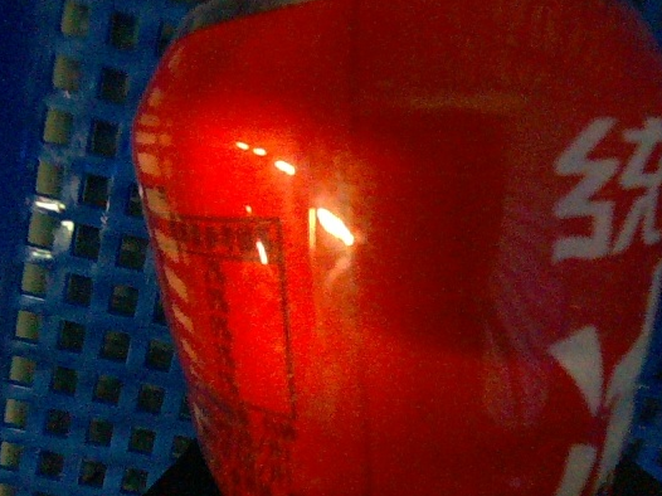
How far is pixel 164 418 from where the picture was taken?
0.498 feet

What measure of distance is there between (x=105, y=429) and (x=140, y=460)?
1.4 centimetres

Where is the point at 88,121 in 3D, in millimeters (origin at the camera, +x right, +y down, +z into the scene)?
(-64, -34, 132)

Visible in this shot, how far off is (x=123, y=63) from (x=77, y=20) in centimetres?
1.5

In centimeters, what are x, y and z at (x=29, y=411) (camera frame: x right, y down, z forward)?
(-8.8, 4.7, 14.7)

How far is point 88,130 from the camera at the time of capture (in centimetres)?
13.3

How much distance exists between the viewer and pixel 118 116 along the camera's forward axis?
132 mm

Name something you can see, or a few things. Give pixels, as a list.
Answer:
- drink (417, 257)

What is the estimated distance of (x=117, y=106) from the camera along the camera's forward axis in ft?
0.433

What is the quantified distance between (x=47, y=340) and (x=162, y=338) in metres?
0.032

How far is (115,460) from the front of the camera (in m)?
0.153

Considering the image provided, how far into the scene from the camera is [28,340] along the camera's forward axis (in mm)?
143

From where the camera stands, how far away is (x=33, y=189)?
0.442 ft

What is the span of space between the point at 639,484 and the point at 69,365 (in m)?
0.141

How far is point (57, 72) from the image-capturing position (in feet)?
0.425
